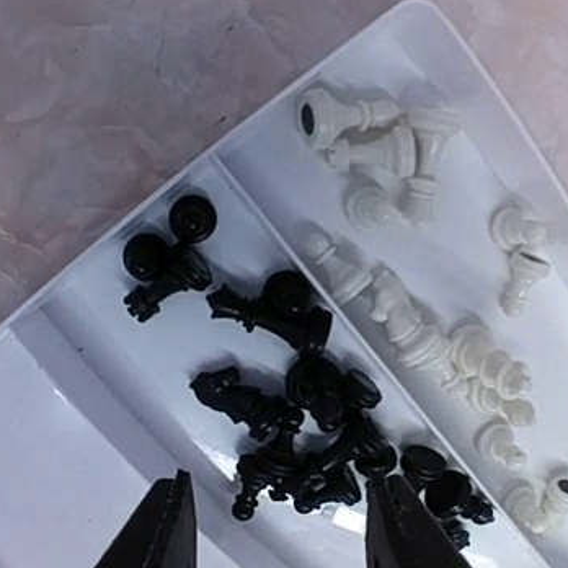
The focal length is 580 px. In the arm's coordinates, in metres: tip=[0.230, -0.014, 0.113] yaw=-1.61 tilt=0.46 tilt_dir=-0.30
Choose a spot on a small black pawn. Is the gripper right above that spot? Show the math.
Small black pawn: pixel (222, 390)
Where the gripper would land: (239, 361)
Gap right in the image ≈ -0.006 m
Gap up in the image ≈ -0.008 m
Image right, in the arm's axes = (cos(yaw), sin(yaw)) = (cos(-1.61), sin(-1.61)) = (-0.039, -0.999)
Image up, in the arm's axes = (-sin(yaw), cos(yaw)) = (0.999, -0.039)
Move = gap right · image right + gap up · image up = -0.006 · (-0.039, -0.999) + (-0.008) · (0.999, -0.039) = (-0.008, 0.006) m
New position = tip + move = (0.230, -0.014) + (-0.008, 0.006) = (0.222, -0.008) m
Length of the move = √((-0.008)² + 0.006²) = 0.010 m
Lined up (within 0.02 m)? 0.010 < 0.02, so yes
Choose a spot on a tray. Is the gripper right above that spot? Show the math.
Tray: pixel (22, 461)
Where the gripper would land: (239, 361)
Gap right in the image ≈ -0.082 m
Gap up in the image ≈ -0.040 m
Image right, in the arm's axes = (cos(yaw), sin(yaw)) = (cos(-1.61), sin(-1.61)) = (-0.039, -0.999)
Image up, in the arm's axes = (-sin(yaw), cos(yaw)) = (0.999, -0.039)
Move = gap right · image right + gap up · image up = -0.082 · (-0.039, -0.999) + (-0.040) · (0.999, -0.039) = (-0.037, 0.083) m
New position = tip + move = (0.230, -0.014) + (-0.037, 0.083) = (0.193, 0.069) m
Length of the move = √((-0.037)² + 0.083²) = 0.091 m
Lined up (within 0.02 m)? 0.091 ≥ 0.02, so no
